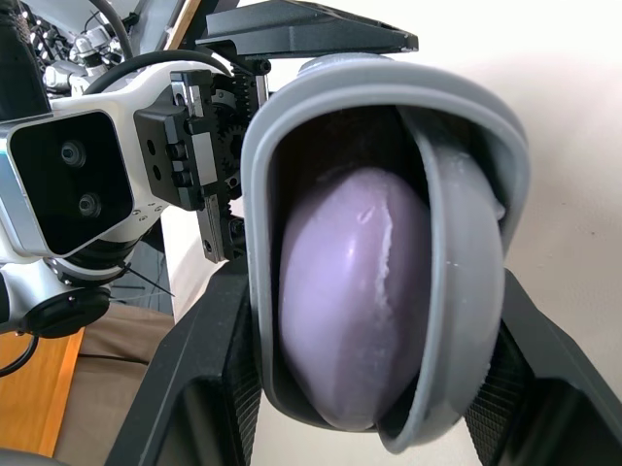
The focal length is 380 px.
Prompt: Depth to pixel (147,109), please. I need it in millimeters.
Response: ~132 millimeters

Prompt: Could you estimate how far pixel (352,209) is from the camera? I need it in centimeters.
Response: ~5.8 centimeters

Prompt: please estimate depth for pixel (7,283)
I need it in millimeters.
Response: ~293 millimeters

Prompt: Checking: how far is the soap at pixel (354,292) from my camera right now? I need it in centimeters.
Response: ~5.3 centimeters

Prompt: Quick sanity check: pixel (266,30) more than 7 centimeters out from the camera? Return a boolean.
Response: True

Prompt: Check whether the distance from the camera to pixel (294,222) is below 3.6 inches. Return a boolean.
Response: True

